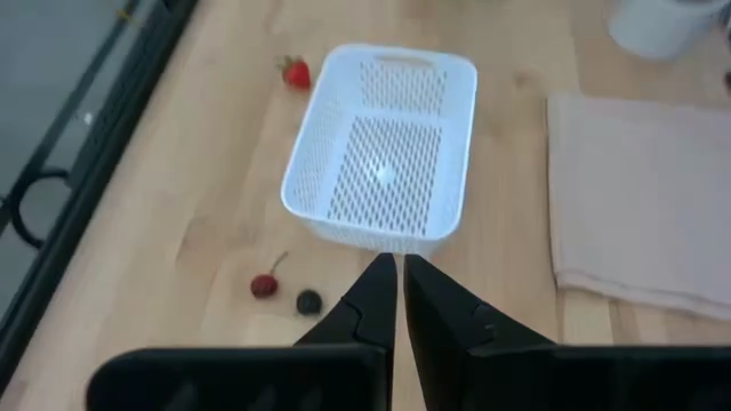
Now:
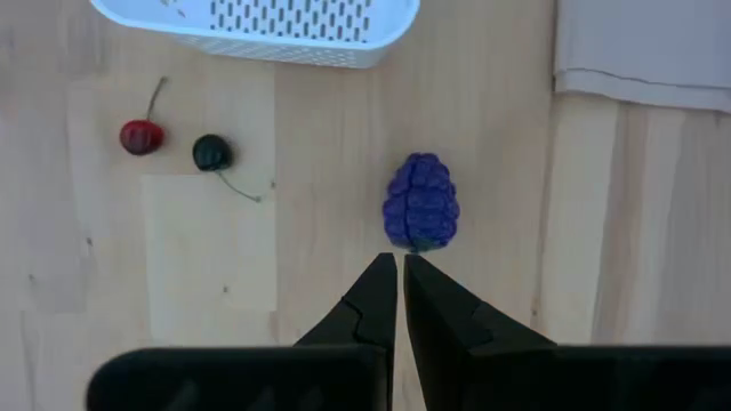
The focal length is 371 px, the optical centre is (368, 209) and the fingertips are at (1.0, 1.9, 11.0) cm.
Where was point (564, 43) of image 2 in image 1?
[558, 252]
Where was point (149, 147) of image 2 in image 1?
[268, 293]
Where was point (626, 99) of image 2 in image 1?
[612, 296]
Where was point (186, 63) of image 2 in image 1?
[303, 243]
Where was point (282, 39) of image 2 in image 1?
[370, 227]
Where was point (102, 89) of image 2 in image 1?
[246, 255]
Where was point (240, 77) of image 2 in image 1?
[335, 254]
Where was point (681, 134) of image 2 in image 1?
[665, 328]
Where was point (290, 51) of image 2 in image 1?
[374, 237]
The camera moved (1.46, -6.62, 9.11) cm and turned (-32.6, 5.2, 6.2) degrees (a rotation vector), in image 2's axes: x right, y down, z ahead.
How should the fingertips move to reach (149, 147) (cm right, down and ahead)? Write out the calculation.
Same point in image 1: (268, 293)
Lens distortion: small
Without the rotation = (268, 293) rotated by (32.6, -5.2, -6.2) degrees = (225, 88)
Parallax in x = 225 - 149 = 76 px
Pixels from centre = 225 - 368 = -143 px
Depth = (focal length * move right - pixels from centre * move ahead) / parallax = (371 * 1.46 - (-143) * 9.11) / 76 = (541.66 - (-1302.73)) / 76 = 1844.39 / 76 = 24.3 cm
Right of the camera ~ -14.6 cm
Down from the camera ~ -4.0 cm
From the fingertips = (right, down, depth) - fingertips = (-14.6, -4.0, 24.3) - (1.0, 1.9, 11.0) = (-15.6, -5.9, 13.3) cm
Between the fingers? no
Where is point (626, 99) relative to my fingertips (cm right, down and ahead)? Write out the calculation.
Same point in image 1: (612, 296)
Lens distortion: small
Without the rotation = (612, 296) rotated by (32.6, -5.2, -6.2) degrees = (573, 54)
Parallax in x = 573 - 626 = -53 px
Pixels from centre = 573 - 368 = 205 px
Depth = (focal length * move right - pixels from centre * move ahead) / parallax = (371 * 1.46 - 205 * 9.11) / (-53) = (541.66 - 1867.55) / (-53) = -1325.89 / (-53) = 25.0 cm
Right of the camera ~ 17.6 cm
Down from the camera ~ -7.5 cm
From the fingertips = (right, down, depth) - fingertips = (17.6, -7.5, 25.0) - (1.0, 1.9, 11.0) = (16.6, -9.4, 14.0) cm
Between the fingers? no
